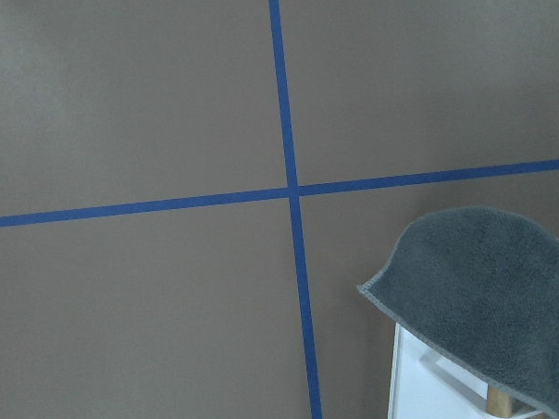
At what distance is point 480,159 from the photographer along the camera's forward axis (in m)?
0.423

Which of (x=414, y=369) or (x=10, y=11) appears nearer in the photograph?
(x=414, y=369)

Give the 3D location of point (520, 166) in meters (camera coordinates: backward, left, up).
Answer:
(-0.422, -0.236, 0.042)

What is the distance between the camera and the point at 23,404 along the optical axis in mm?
408

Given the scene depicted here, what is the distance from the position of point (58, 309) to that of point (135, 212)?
0.390 ft

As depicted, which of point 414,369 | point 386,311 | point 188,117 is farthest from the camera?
point 188,117

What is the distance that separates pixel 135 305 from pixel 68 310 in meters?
0.065

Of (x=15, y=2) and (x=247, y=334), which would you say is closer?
(x=247, y=334)

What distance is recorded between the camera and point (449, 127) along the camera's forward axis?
42.6cm

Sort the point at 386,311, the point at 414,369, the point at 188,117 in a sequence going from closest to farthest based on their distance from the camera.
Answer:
the point at 386,311 → the point at 414,369 → the point at 188,117

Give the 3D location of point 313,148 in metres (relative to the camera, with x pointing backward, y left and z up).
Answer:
(-0.425, -0.033, 0.060)

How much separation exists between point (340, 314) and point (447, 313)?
0.452 feet

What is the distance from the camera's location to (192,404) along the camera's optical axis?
0.407m

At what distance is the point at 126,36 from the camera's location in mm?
437

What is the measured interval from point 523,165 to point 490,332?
219 mm

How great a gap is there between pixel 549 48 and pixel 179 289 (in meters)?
0.439

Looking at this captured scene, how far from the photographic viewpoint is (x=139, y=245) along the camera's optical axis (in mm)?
419

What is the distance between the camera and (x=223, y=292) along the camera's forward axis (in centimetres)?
41.5

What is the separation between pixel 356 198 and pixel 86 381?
314mm

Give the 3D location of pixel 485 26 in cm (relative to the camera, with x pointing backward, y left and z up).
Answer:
(-43.4, -20.7, 18.5)

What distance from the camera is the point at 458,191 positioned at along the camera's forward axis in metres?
0.421

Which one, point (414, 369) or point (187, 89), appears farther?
point (187, 89)

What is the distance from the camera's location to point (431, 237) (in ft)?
1.044
